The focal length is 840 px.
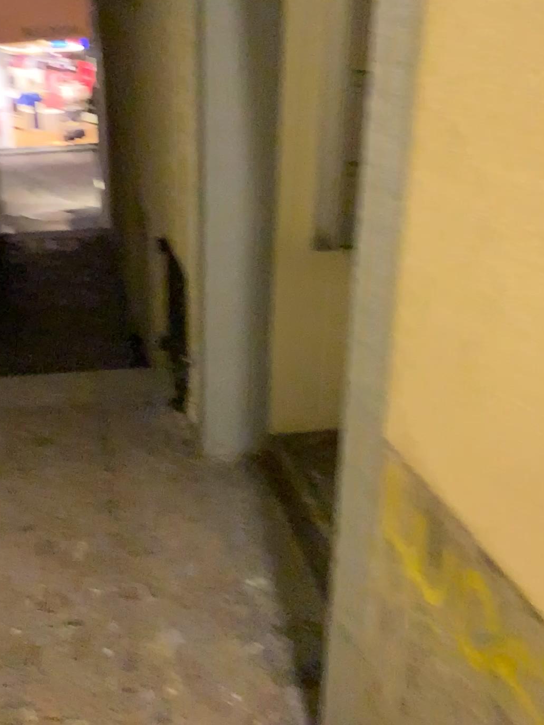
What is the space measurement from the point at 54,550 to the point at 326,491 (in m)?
0.95

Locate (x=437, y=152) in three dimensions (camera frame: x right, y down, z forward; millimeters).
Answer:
(230, -291, 1160)

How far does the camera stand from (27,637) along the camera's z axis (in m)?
2.51

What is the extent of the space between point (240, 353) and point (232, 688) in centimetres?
129

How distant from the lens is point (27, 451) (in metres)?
3.40

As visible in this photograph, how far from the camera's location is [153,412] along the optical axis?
3.71m

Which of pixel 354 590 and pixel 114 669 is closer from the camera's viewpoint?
pixel 354 590

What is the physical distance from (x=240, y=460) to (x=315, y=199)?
1.09 m

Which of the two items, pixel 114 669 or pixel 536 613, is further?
pixel 114 669

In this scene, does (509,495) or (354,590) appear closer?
(509,495)

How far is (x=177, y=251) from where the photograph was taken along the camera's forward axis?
11.0 ft

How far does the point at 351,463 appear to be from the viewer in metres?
1.63

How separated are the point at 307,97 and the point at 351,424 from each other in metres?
1.59

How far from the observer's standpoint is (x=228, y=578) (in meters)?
2.76

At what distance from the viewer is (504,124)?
0.98m

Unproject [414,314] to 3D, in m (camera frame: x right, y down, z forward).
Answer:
(0.22, -0.07, 1.29)

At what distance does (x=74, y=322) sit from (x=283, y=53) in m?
2.20

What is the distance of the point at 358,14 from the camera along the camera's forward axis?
263cm

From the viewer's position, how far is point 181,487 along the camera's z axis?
3.21 metres

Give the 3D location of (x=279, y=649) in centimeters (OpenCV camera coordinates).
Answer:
(2, 83, 250)

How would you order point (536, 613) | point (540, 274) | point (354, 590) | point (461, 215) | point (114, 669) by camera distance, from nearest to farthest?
point (540, 274), point (536, 613), point (461, 215), point (354, 590), point (114, 669)

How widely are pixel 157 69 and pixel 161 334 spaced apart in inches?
54.7

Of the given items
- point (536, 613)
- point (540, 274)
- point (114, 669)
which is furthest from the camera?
point (114, 669)
